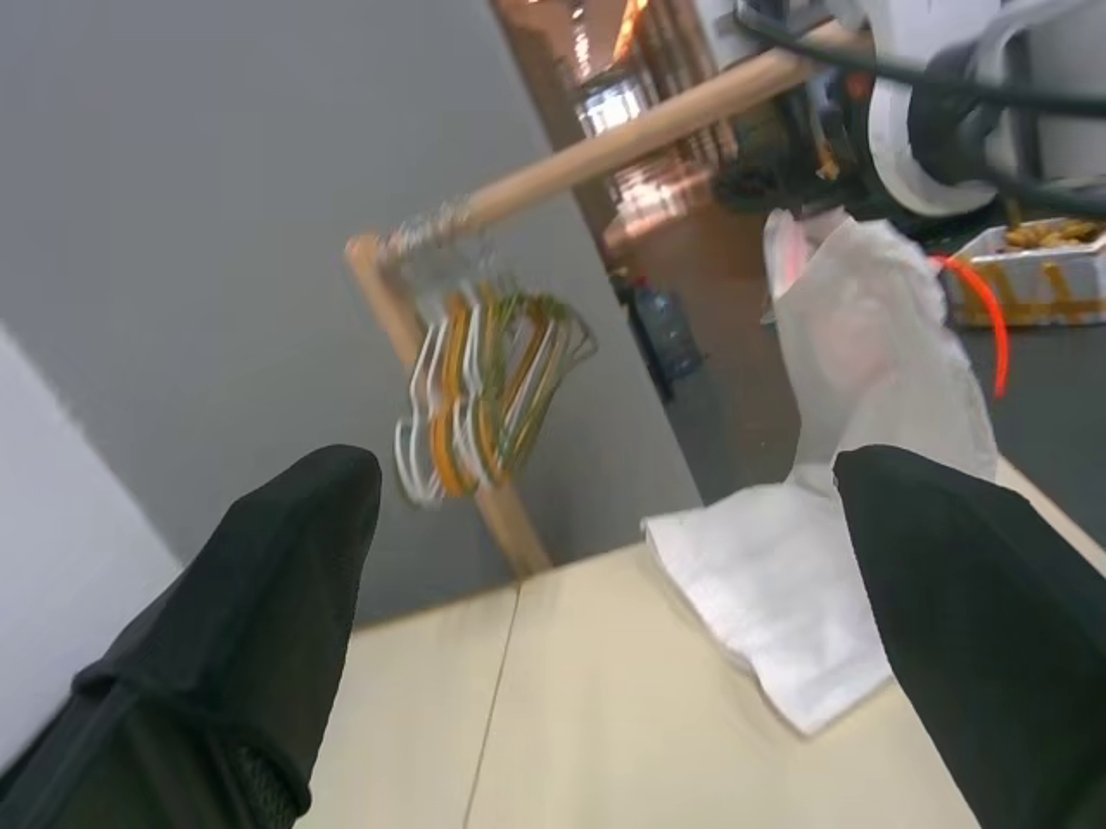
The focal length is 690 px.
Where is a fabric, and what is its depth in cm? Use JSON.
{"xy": [194, 726], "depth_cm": 6.3}
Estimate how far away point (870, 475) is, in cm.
9.4
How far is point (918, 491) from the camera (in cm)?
8.2
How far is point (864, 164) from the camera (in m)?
0.259
